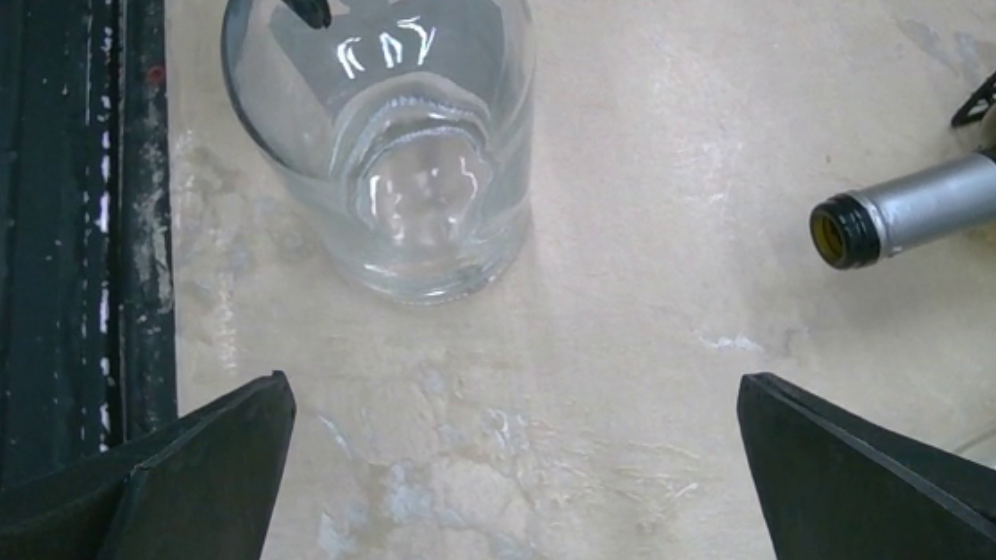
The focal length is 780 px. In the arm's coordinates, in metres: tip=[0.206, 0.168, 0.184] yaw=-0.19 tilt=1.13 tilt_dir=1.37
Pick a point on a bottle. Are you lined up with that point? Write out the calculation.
Bottle: at (383, 102)
Going straight down, the gripper lands at: (508, 464)
Gap right in the image ≈ -0.033 m
Gap up in the image ≈ 0.076 m
Image right, in the arm's axes = (cos(yaw), sin(yaw)) = (cos(-0.19), sin(-0.19)) = (0.982, -0.189)
Image up, in the arm's axes = (-sin(yaw), cos(yaw)) = (0.189, 0.982)
Move = gap right × image right + gap up × image up = -0.033 × (0.982, -0.189) + 0.076 × (0.189, 0.982) = (-0.018, 0.081) m
Target = tip + move = (0.206, 0.168) + (-0.018, 0.081) = (0.188, 0.249) m
Distance to move = √((-0.018)² + 0.081²) = 0.083 m
Lined up (within 0.02 m)? 0.083 ≥ 0.02, so no
